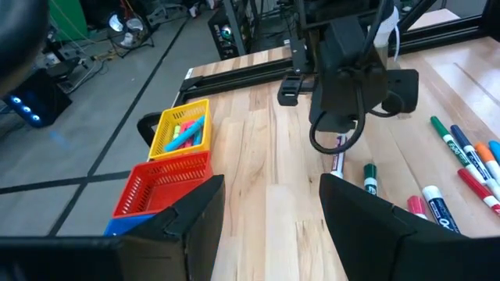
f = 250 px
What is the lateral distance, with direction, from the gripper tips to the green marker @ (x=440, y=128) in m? 0.289 m right.
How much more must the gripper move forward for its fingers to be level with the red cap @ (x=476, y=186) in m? 0.188 m.
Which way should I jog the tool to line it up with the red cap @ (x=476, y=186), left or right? Right.
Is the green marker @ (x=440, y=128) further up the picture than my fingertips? Yes.
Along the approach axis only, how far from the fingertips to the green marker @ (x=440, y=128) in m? 0.287 m.
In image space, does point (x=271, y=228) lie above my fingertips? No.
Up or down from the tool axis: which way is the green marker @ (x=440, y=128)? Down.
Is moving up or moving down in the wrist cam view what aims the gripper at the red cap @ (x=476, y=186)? Down.
